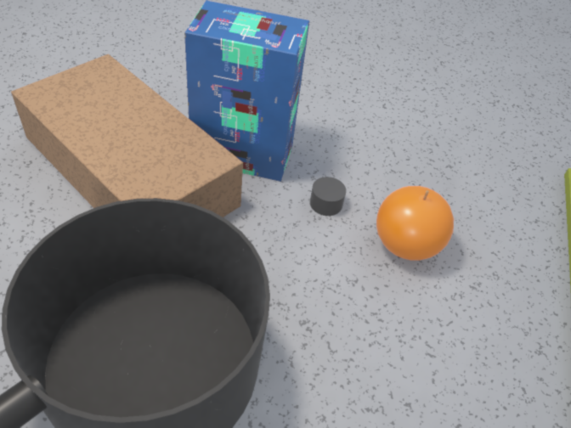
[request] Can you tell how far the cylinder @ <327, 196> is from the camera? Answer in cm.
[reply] 53.6
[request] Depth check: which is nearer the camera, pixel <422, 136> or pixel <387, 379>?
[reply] pixel <387, 379>
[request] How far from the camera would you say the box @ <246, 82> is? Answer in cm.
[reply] 49.2
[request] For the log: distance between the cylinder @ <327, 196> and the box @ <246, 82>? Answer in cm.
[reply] 13.3
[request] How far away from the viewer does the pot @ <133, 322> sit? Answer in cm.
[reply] 44.7
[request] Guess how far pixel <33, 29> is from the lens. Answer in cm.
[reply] 71.8
